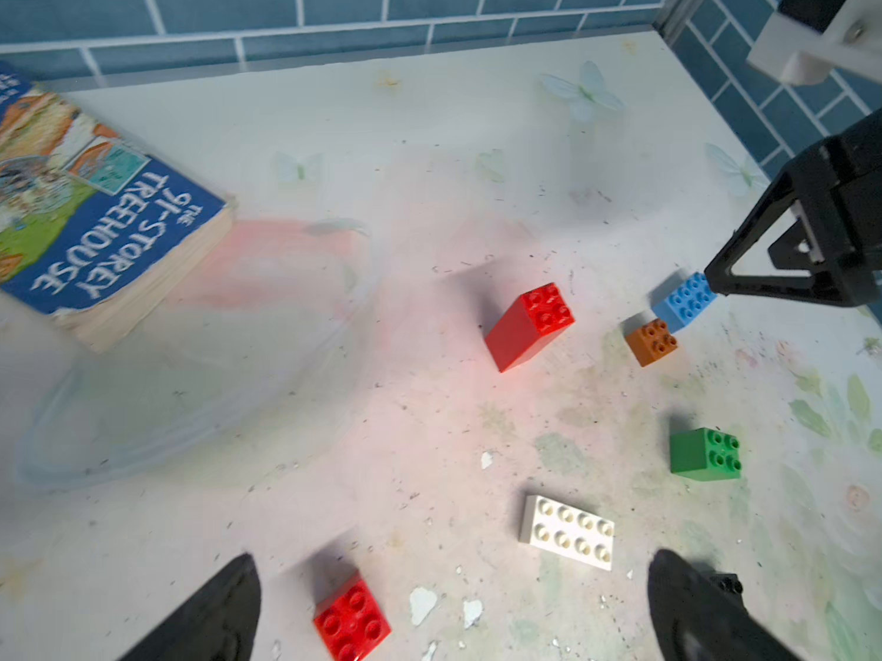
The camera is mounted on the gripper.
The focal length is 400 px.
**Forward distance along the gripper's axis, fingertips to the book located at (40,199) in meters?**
0.207

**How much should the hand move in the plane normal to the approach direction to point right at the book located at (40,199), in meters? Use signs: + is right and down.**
-0.271, -0.045

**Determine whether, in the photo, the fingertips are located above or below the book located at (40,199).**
below

